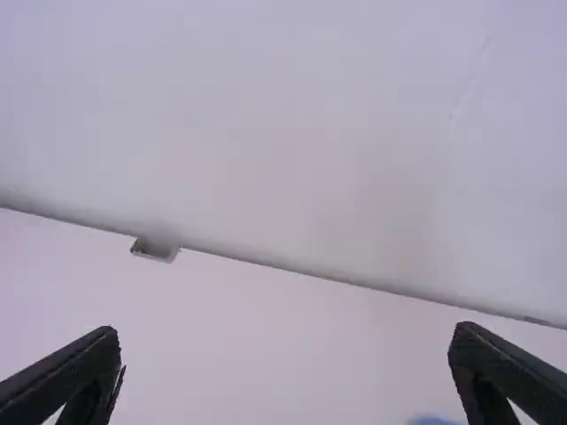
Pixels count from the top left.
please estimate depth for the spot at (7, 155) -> around 48.2cm
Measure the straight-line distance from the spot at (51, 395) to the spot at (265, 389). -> around 36.1cm
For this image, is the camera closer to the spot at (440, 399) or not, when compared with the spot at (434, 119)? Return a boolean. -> false
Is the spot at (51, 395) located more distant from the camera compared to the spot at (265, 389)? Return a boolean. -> false
